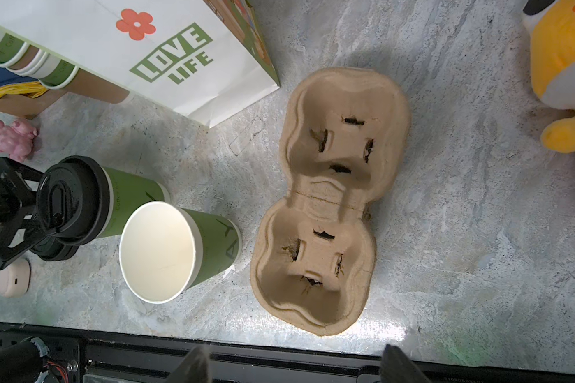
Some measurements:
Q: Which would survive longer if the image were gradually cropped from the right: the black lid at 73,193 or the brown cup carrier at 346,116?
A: the black lid
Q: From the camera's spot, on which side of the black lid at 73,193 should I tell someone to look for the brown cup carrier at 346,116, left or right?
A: right
